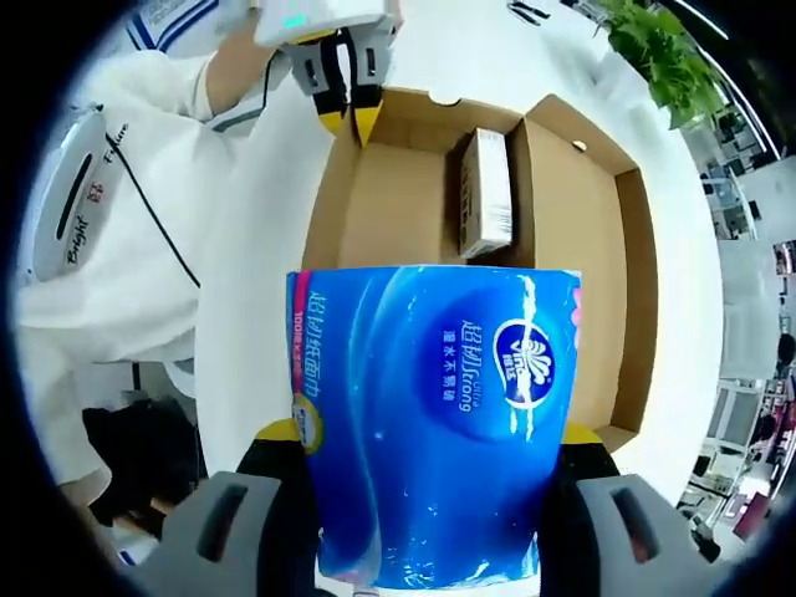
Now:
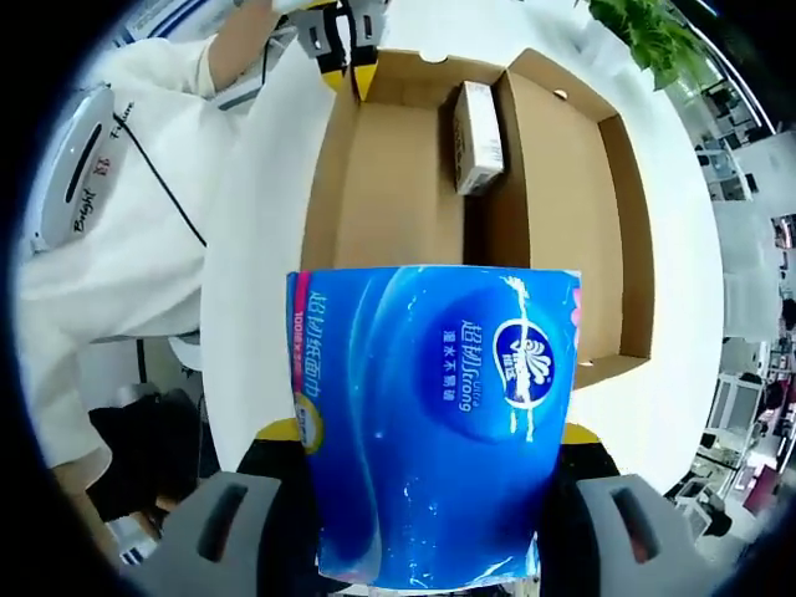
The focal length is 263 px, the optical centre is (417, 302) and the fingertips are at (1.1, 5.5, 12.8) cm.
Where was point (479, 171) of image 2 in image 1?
[485, 242]
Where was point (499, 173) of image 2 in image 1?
[506, 245]
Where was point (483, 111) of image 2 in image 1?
[494, 163]
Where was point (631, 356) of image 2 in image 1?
[624, 429]
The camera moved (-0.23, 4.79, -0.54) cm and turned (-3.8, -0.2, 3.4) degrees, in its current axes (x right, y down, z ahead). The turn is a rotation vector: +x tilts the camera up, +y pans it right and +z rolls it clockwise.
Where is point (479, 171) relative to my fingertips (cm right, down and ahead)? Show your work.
In image 1: (485, 242)
Lens distortion: too large to triangulate
Depth by eye ≈ 20.4 cm
Right of the camera ≈ 5.4 cm
Down from the camera ≈ -11.5 cm
Offset = (right, down, depth) - fingertips = (5.4, -11.5, 20.4) - (1.1, 5.5, 12.8) = (4.3, -17.0, 7.6) cm
Is that point where the fingertips would close? no
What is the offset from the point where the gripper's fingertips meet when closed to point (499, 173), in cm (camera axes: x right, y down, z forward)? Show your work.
In image 1: (506, 245)
Lens distortion: too large to triangulate
Depth by eye ≈ 20.6 cm
Right of the camera ≈ 7.3 cm
Down from the camera ≈ -11.6 cm
Offset = (right, down, depth) - fingertips = (7.3, -11.6, 20.6) - (1.1, 5.5, 12.8) = (6.2, -17.1, 7.8) cm
Is that point where the fingertips would close? no
